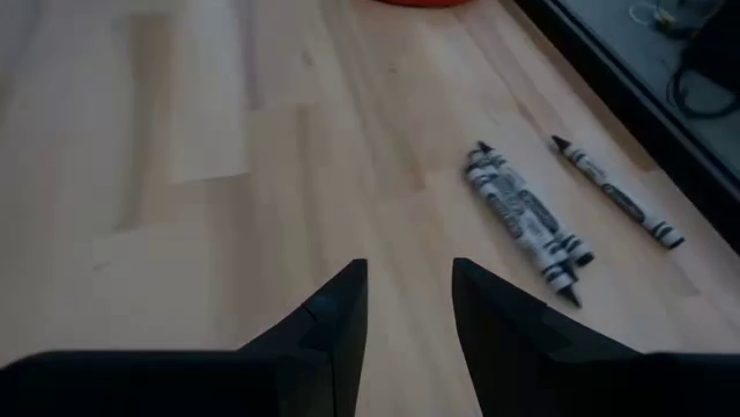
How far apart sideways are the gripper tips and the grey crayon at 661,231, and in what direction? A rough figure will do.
right 14 centimetres
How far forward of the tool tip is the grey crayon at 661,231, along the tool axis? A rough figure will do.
9 centimetres
